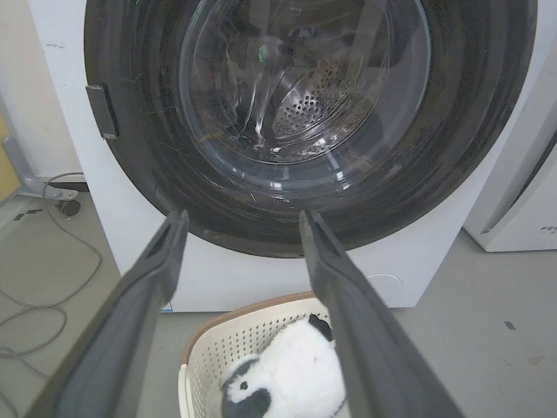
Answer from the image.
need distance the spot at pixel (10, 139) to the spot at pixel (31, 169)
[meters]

0.143 meters

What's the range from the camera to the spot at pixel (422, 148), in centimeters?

39.0 centimeters

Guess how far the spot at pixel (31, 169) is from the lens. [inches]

35.8 inches

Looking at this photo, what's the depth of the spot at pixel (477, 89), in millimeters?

340 millimeters

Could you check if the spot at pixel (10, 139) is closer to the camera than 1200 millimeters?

yes

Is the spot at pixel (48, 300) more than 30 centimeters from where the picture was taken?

yes

